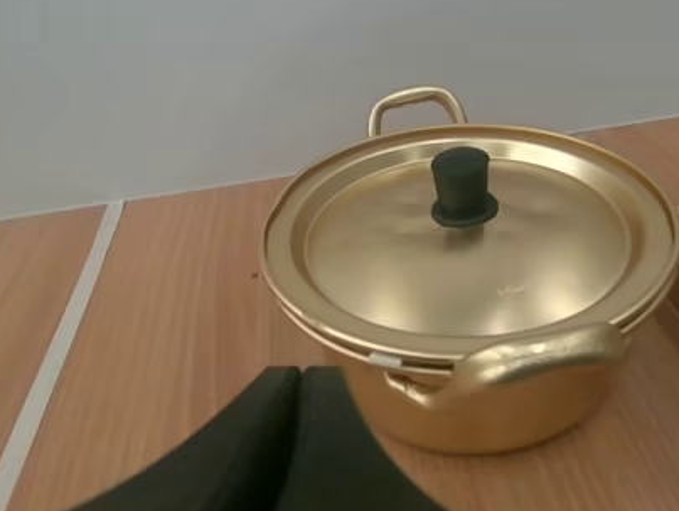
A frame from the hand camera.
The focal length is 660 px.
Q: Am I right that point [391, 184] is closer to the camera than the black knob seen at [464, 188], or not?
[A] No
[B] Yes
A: A
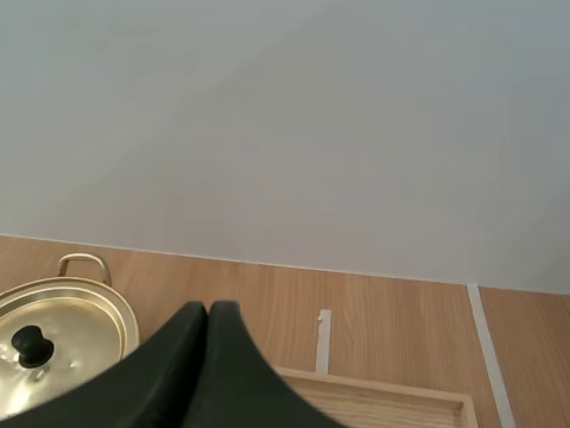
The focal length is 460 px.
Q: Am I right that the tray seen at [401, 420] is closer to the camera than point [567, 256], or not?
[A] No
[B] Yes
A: B
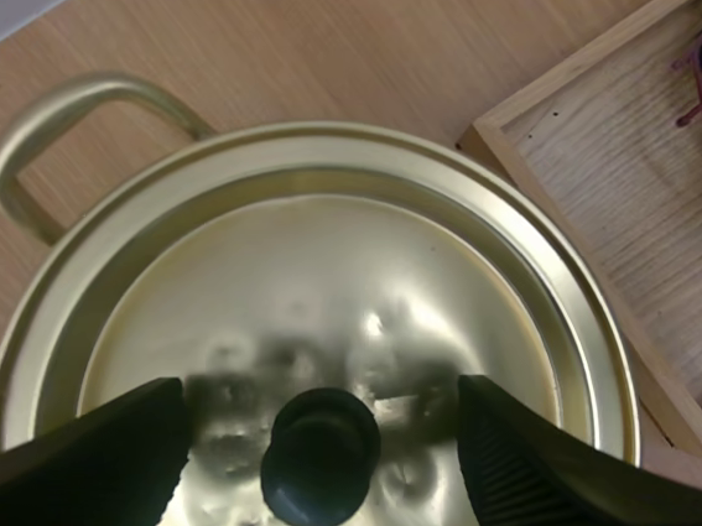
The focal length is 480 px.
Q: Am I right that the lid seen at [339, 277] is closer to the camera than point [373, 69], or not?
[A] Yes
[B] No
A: A
